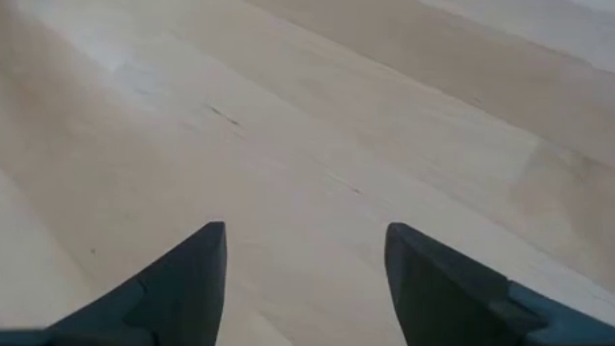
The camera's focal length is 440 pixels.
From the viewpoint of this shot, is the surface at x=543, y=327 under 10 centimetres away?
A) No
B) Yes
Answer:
B
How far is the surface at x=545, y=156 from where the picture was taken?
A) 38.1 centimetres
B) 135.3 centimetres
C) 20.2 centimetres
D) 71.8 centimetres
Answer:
C
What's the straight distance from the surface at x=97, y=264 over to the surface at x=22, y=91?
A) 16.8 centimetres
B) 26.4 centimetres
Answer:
A
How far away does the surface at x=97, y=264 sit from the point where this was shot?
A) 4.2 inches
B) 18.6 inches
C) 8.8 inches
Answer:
C
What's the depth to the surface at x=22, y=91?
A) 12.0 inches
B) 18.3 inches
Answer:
A
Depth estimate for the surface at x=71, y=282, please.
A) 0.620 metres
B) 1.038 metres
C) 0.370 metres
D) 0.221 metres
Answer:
D
